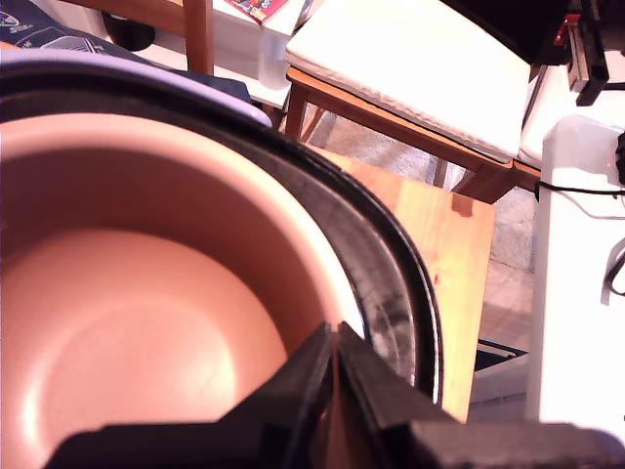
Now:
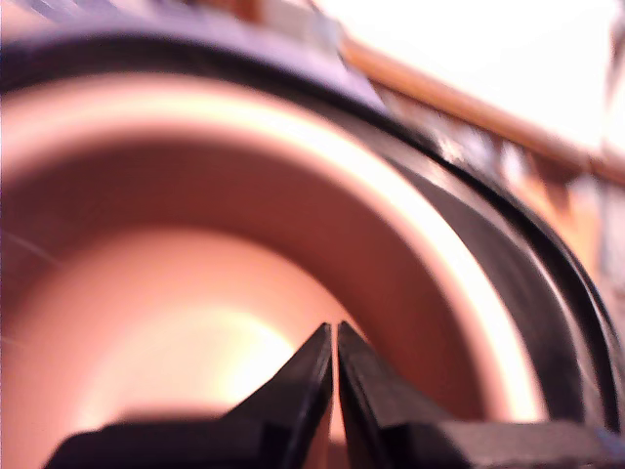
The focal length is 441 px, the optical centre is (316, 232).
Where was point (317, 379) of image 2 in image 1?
on the gripper
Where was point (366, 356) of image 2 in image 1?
on the gripper
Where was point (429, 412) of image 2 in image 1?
on the gripper
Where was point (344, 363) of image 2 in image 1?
on the gripper
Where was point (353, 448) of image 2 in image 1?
on the gripper
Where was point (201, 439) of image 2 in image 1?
on the gripper
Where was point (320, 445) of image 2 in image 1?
on the gripper
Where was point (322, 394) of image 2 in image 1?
on the gripper
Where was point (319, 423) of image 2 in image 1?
on the gripper
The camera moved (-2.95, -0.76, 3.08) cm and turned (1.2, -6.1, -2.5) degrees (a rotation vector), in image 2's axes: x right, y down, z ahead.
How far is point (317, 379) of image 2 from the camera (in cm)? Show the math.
In image 1: it moves with the camera, so can't triangulate
Estimated depth: about 9.7 cm
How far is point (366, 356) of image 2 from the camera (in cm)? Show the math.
In image 1: it moves with the camera, so can't triangulate
Estimated depth: about 10.6 cm
